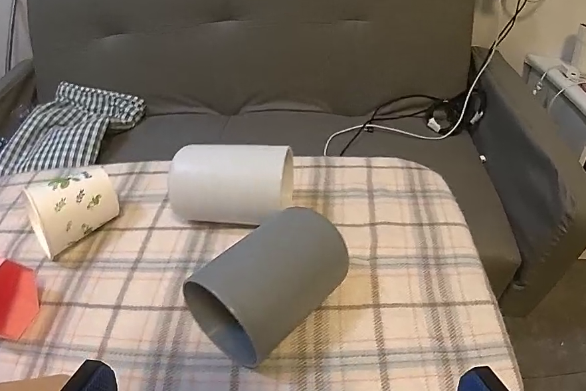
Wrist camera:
1. How far do you reckon the grey cylindrical cup seen at x=257, y=291 is from the leaf-print cup seen at x=69, y=204, in inches?
approx. 8.0 inches
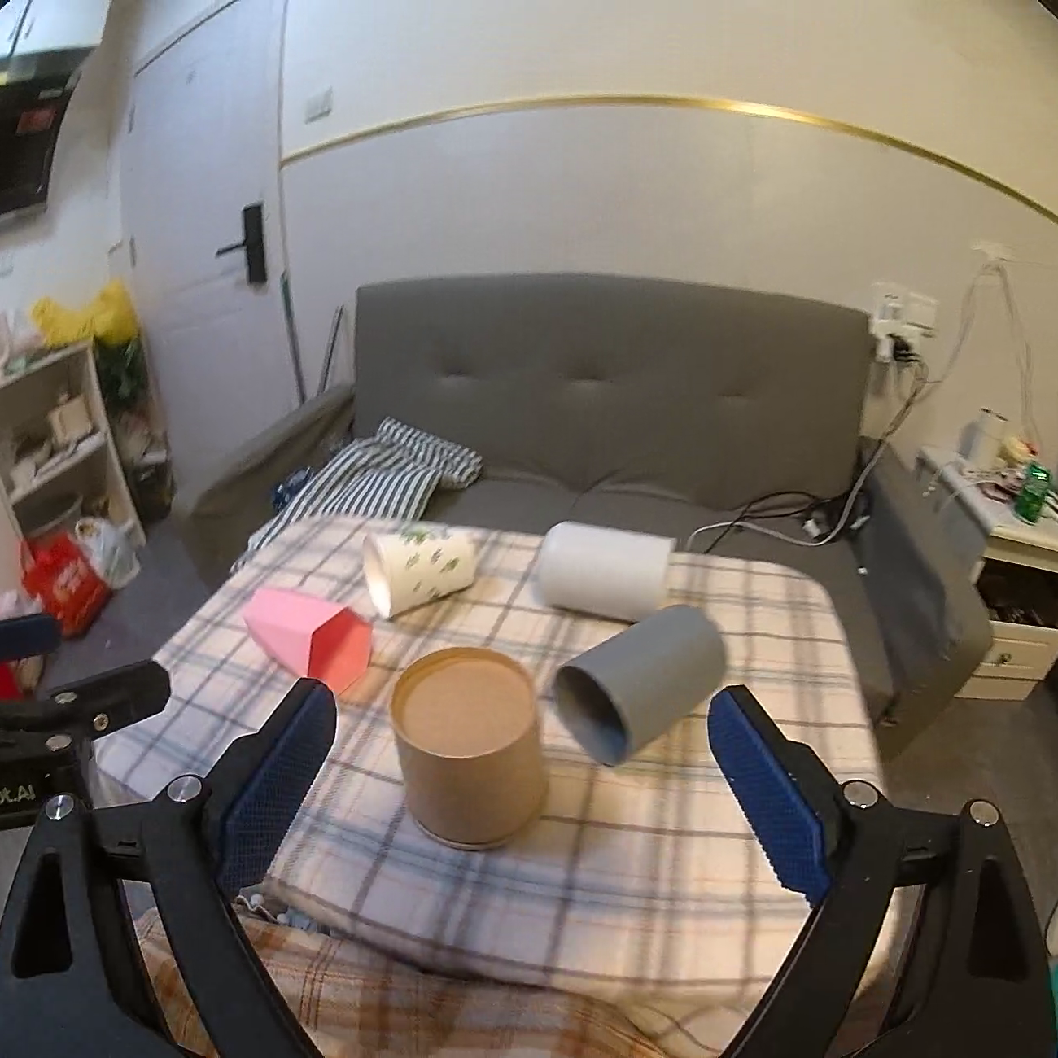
2. How far do you reckon the leaf-print cup seen at x=413, y=567 is from the grey cylindrical cup seen at x=639, y=681, in inches?
approx. 8.0 inches
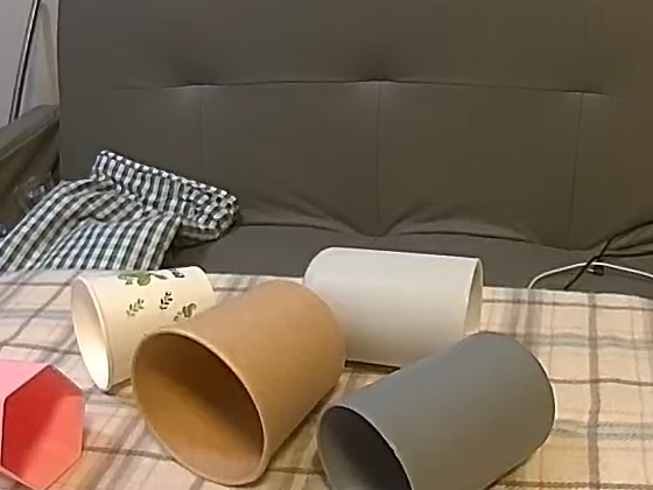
3. How far do you reckon the grey cylindrical cup seen at x=409, y=447 is from the brown paper cup seen at x=215, y=410, in inches?
approx. 5.9 inches
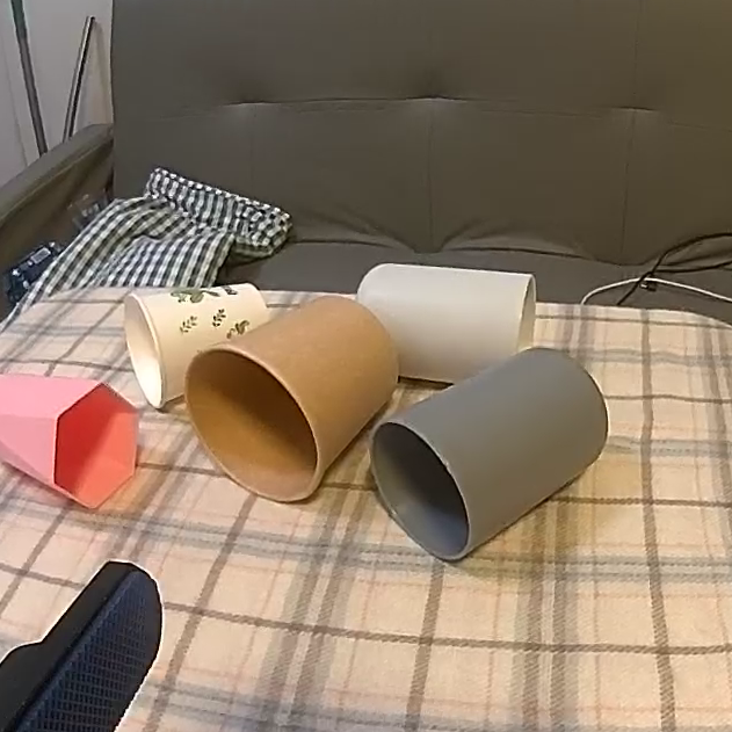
4. How far do you reckon the grey cylindrical cup seen at x=464, y=463 is from the white cup seen at x=181, y=321, in inches?
approx. 8.2 inches
